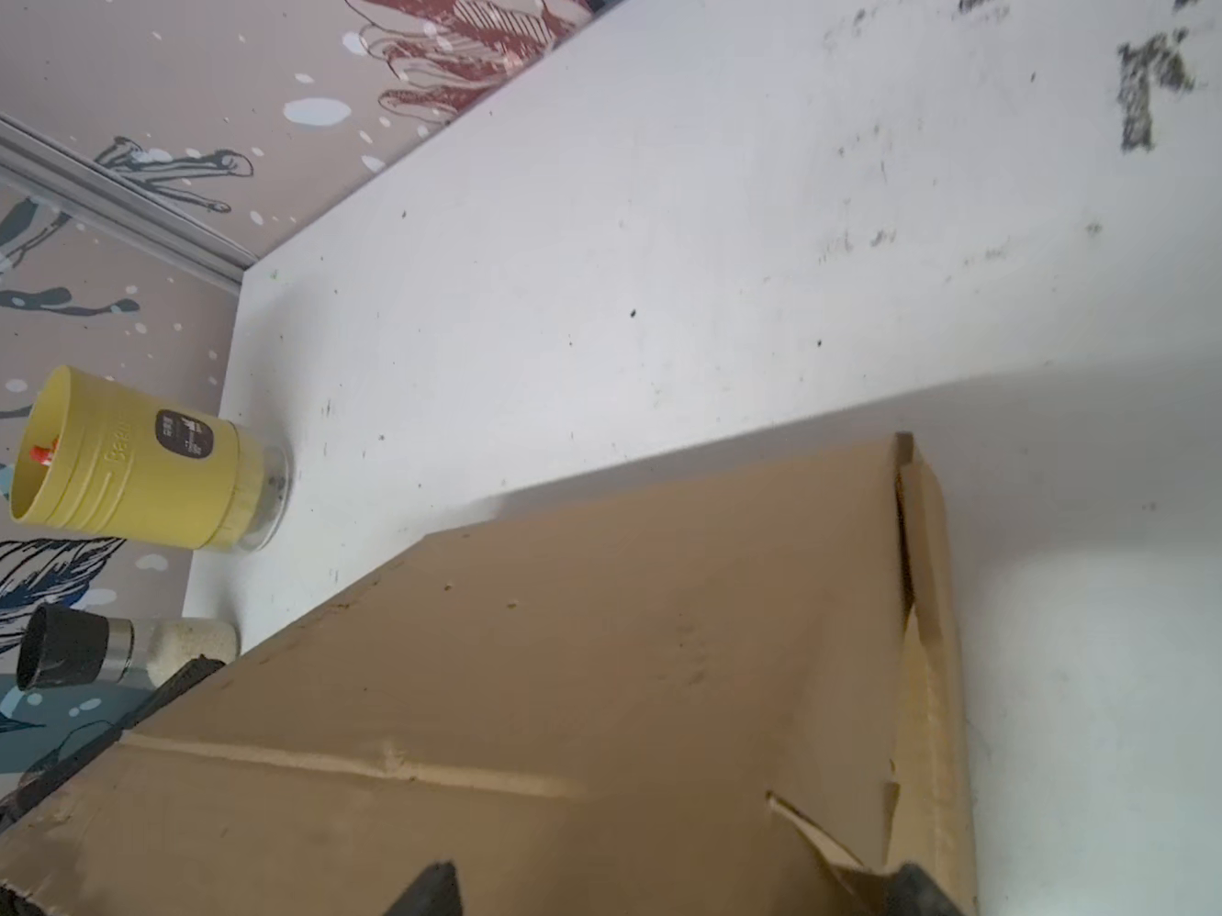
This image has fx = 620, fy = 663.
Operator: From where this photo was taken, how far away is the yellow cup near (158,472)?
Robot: 47.5 cm
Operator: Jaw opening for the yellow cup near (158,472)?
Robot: 10.2 cm
